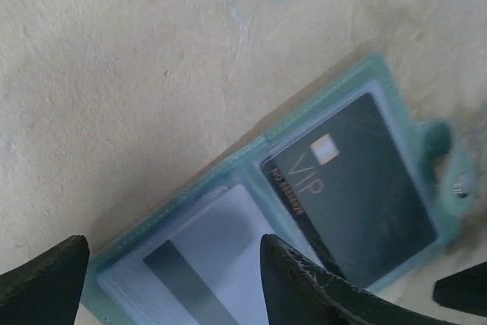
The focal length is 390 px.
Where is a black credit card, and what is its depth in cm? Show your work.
Position in the image: (345, 186)
Edge pixels: (302, 231), (404, 164)
Apparent size = √((404 - 302)² + (231 - 164)²) = 122 px
Real size ≈ 5.5 cm
Depth = focal length × real size / apparent size = 390 × 5.5 / 122 = 17.6 cm
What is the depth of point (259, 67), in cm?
15.3
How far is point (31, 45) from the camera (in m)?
0.13
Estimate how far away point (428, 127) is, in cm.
17.7
